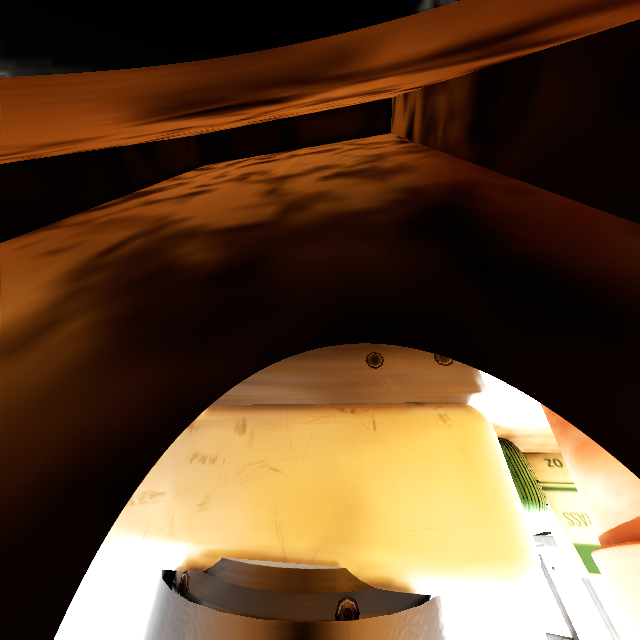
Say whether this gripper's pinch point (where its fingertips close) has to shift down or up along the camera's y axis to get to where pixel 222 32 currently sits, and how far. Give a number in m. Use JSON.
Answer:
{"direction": "up", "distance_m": 0.054}

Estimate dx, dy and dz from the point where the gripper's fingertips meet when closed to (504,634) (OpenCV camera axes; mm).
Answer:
(2746, 4712, 3302)

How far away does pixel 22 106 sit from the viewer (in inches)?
0.59

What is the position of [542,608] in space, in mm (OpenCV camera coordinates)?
(3428, 4445, 3550)

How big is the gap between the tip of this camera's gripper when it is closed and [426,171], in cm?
7.2

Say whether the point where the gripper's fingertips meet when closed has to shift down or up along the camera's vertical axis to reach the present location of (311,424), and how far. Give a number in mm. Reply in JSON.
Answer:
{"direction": "down", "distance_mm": 58}

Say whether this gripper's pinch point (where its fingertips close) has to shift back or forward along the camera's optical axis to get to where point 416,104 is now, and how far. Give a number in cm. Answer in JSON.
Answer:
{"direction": "back", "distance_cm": 2.4}

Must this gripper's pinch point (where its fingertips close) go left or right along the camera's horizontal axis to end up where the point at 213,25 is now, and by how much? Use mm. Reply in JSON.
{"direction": "left", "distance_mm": 29}

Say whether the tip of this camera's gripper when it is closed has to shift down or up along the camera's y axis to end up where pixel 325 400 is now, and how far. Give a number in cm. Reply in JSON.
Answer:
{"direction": "down", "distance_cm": 5.4}

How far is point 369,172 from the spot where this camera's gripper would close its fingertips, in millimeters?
59

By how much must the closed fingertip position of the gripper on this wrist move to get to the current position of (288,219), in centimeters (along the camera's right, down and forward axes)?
(-0.6, 1.2, -7.9)

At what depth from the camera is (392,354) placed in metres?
0.063

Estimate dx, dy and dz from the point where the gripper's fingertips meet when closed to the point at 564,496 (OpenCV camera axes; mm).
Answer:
(282, 236, 138)

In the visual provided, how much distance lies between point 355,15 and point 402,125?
0.208ft

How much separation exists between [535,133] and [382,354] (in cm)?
5.3

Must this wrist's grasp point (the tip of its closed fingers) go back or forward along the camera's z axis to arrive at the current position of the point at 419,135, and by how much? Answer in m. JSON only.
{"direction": "back", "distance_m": 0.026}

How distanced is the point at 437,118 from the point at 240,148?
144mm

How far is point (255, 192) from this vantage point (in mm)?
73

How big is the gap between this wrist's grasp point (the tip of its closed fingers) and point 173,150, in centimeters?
11.9

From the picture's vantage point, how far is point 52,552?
0.039 ft
